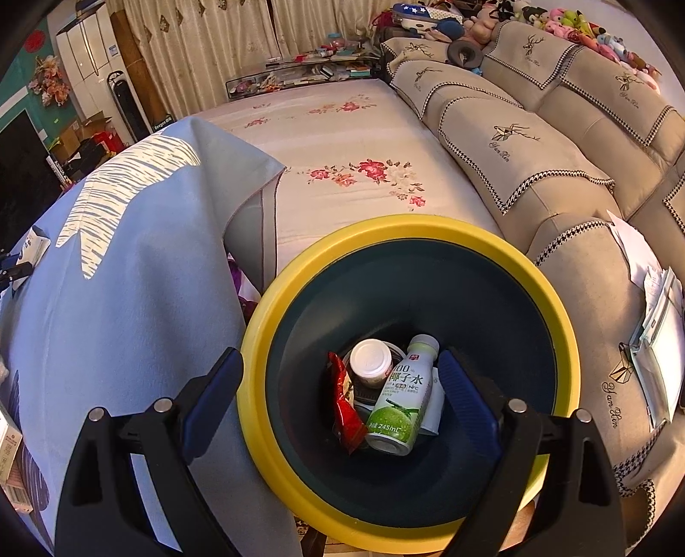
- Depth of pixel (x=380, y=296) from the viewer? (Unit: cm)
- About 24.5 cm
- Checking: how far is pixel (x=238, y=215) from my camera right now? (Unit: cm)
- About 36.0 cm
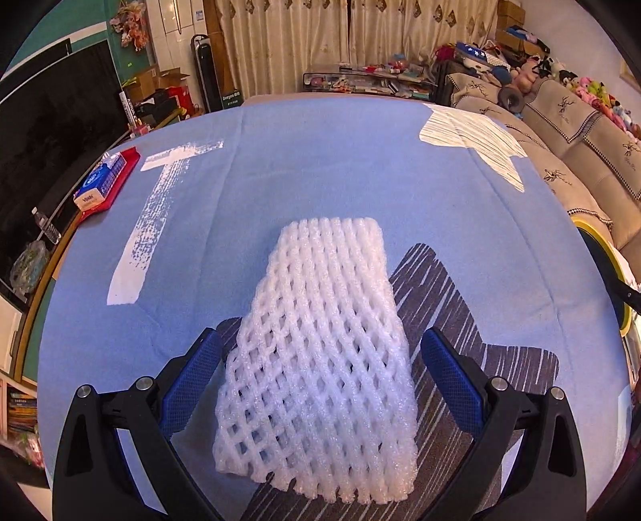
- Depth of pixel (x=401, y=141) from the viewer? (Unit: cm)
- About 23.0 cm
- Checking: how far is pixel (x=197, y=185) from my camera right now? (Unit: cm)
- About 20.3 cm
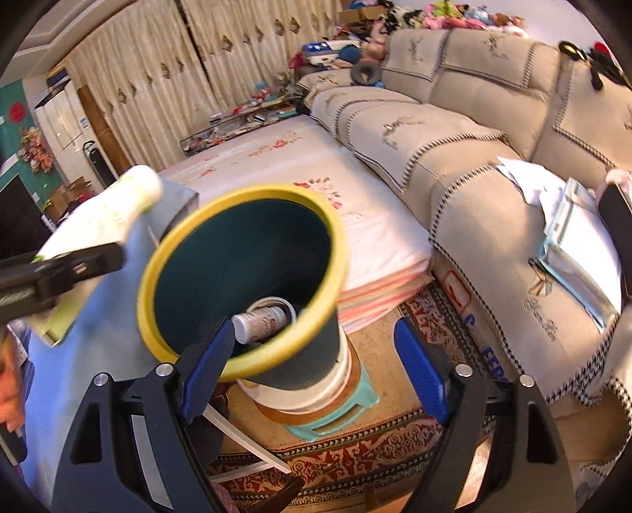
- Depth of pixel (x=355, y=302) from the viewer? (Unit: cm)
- About 78.2 cm
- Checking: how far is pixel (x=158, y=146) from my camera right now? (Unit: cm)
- About 213.2 cm
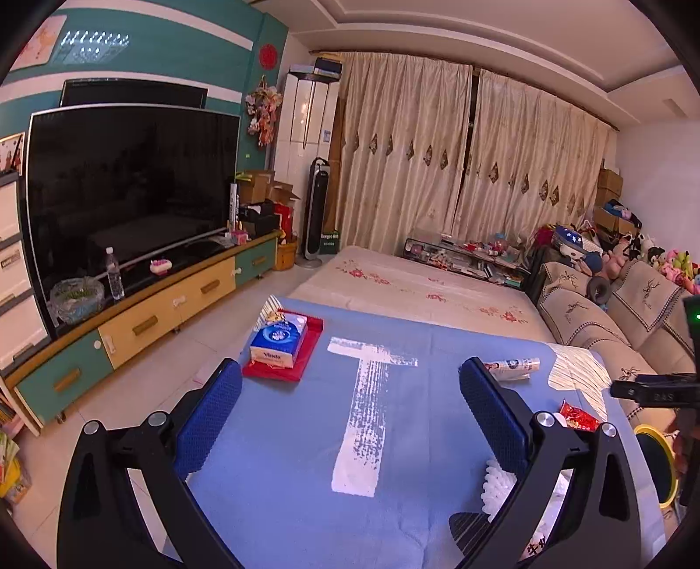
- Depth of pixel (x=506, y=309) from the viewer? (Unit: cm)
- About 178.6 cm
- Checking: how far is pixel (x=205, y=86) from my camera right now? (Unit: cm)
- About 131.8 cm
